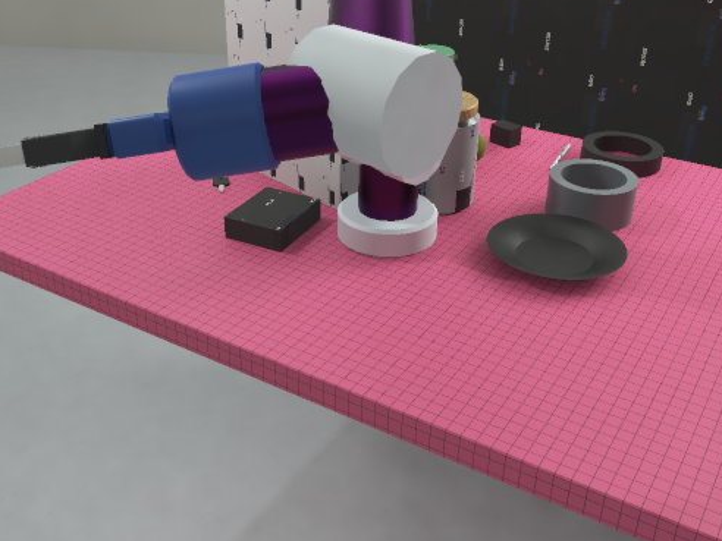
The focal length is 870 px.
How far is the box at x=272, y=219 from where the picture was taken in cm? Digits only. 95.4
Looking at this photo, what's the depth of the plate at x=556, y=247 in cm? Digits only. 95.9
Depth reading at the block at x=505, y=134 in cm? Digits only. 120.6
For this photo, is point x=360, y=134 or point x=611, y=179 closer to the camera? point x=360, y=134
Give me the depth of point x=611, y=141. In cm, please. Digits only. 120.1
